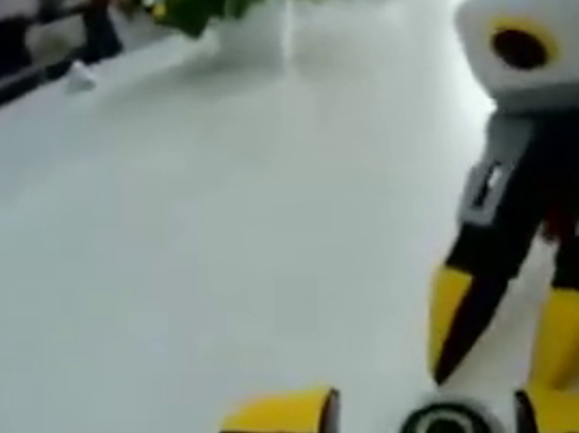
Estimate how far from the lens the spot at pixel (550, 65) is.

5.8 inches.

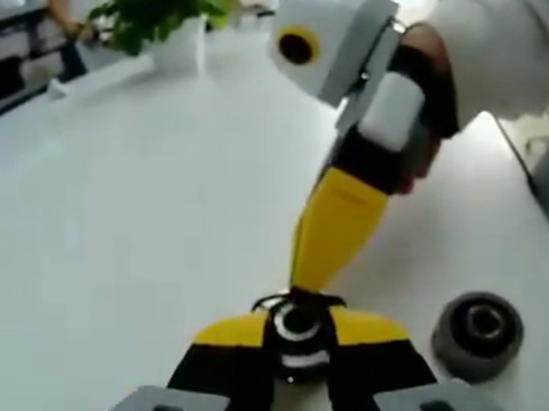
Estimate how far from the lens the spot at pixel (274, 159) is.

11.3 inches.

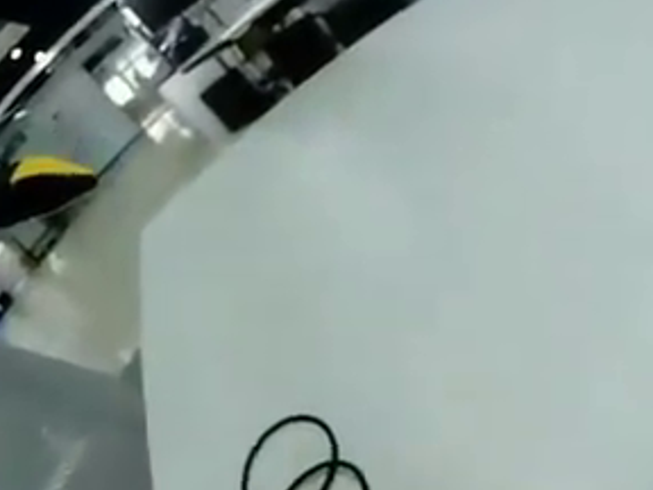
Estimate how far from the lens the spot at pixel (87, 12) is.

174.8 inches.

